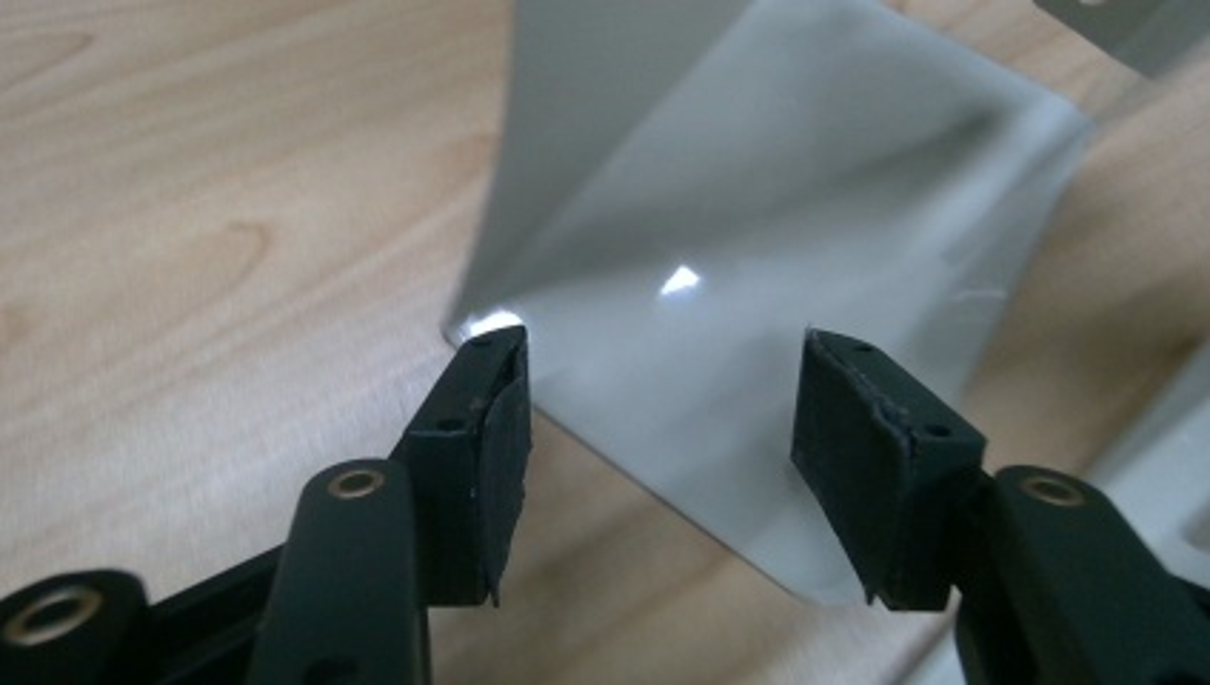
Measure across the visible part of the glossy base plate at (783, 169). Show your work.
Actual span: about 10.6 cm
Opposite edges: (507, 132), (971, 366)
Apparent span = sqrt((971 - 507)^2 + (366 - 132)^2) = 520 px
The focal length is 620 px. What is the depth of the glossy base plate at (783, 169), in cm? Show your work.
Depth = focal length * actual span / apparent span = 620 * 10.6 / 520 = 12.6 cm
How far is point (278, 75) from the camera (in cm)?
13.4
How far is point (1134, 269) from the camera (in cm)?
13.4
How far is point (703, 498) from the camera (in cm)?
10.7
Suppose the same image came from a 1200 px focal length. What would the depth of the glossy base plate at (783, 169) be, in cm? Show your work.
Depth = focal length * actual span / apparent span = 1200 * 10.6 / 520 = 24.5 cm
